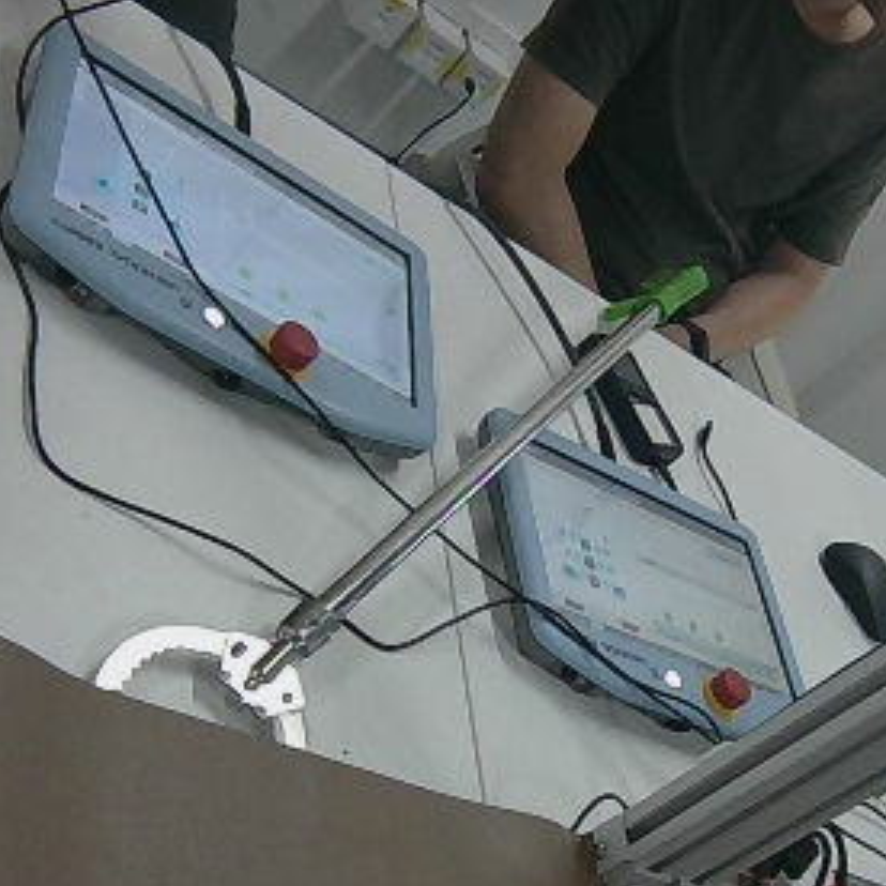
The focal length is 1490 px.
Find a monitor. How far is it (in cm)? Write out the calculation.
Location: (290, 255)
Edge pixels: (22, 132), (432, 385)
Apparent span = sqrt((432 - 22)^2 + (385 - 132)^2) = 482 px
Real span: about 29.5 cm
Depth = focal length * real span / apparent span = 1490 * 29.5 / 482 = 91.2 cm
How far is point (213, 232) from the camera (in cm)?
93.7
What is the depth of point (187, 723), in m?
0.602
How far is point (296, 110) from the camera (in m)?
1.150
